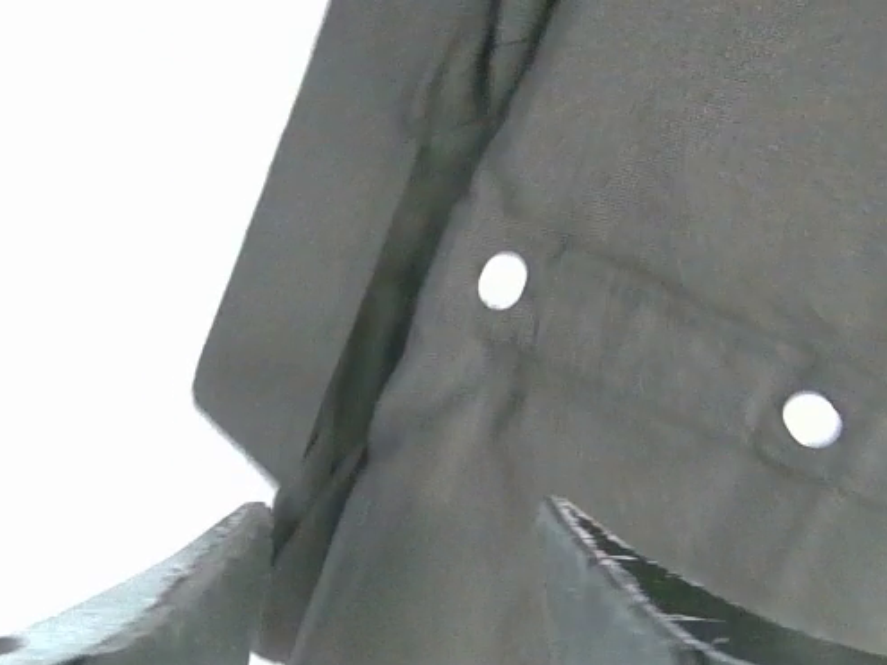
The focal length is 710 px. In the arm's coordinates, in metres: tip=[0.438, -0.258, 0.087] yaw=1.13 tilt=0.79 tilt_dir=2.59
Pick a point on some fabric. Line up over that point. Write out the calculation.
Fabric: pixel (637, 215)
Where the gripper would land: (378, 460)
Offset right in the image ≈ 0.074 m
Offset up in the image ≈ 0.068 m
Image right, in the arm's axes = (cos(yaw), sin(yaw)) = (cos(1.13), sin(1.13)) = (0.427, 0.904)
Image up, in the arm's axes = (-sin(yaw), cos(yaw)) = (-0.904, 0.427)
Move = offset right × image right + offset up × image up = 0.074 × (0.427, 0.904) + 0.068 × (-0.904, 0.427) = (-0.030, 0.096) m
New position = tip + move = (0.438, -0.258) + (-0.030, 0.096) = (0.408, -0.162) m
Distance to move = √((-0.030)² + 0.096²) = 0.101 m
Lined up before the move (within 0.02 m)? 0.101 ≥ 0.02, so no
